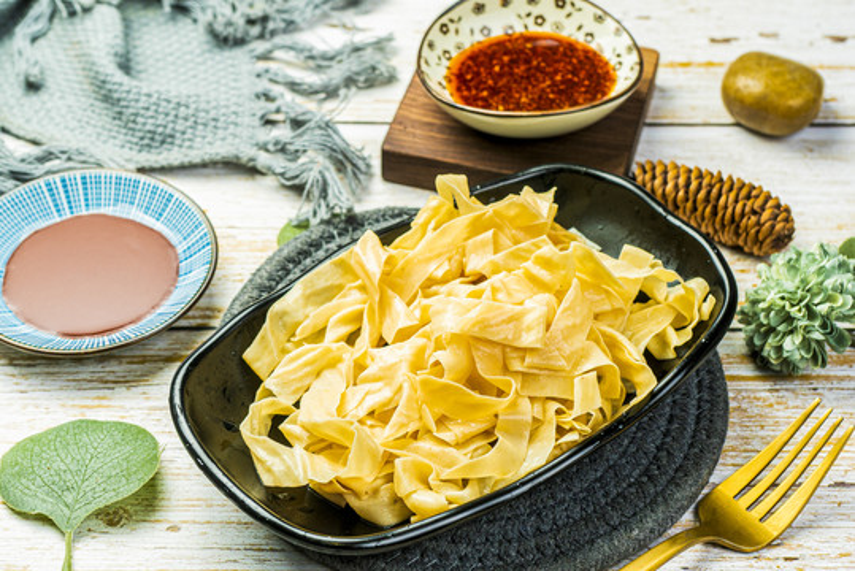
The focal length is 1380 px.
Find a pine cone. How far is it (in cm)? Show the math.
Pixel: (720, 206)
Endpoints: (636, 168), (792, 238)
Span in the image = √((792 - 636)² + (238 - 168)²) = 171 px
Physical span ≈ 6.9 cm
Distance from the camera = focal length · physical span / span in the image = 1380 · 6.9 / 171 = 55.7 cm
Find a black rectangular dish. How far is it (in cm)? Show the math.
Pixel: (337, 527)
Endpoints: (208, 475), (708, 241)
Span in the image = √((708 - 208)² + (475 - 241)²) = 552 px
Physical span ≈ 18.6 cm
Distance from the camera = focal length · physical span / span in the image = 1380 · 18.6 / 552 = 46.5 cm
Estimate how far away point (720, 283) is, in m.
0.479
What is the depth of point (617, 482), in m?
0.474
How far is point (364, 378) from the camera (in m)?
0.466
